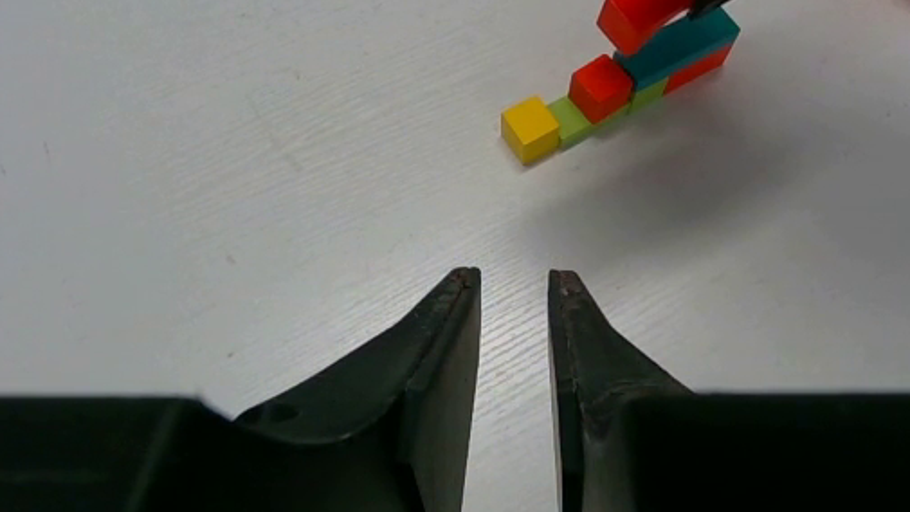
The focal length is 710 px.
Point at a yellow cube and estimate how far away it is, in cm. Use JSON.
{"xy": [528, 127], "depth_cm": 40.1}
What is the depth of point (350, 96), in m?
0.429
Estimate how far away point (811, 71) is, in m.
0.456
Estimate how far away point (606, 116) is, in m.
0.421
